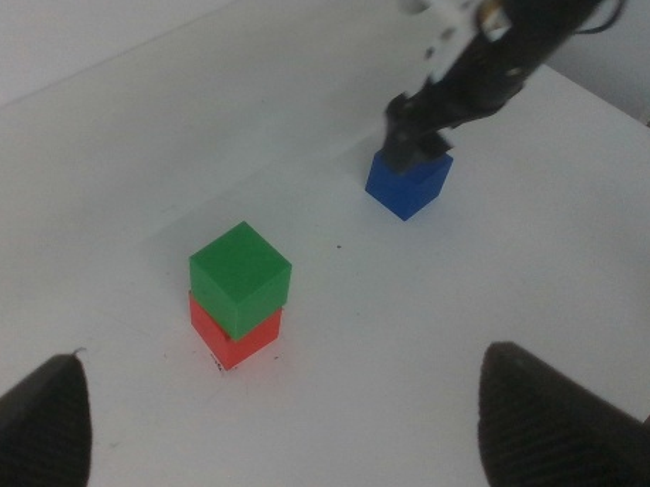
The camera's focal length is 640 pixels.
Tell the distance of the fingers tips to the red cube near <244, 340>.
353 mm
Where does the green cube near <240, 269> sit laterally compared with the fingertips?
18 mm to the left
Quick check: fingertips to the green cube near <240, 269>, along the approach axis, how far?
285 mm
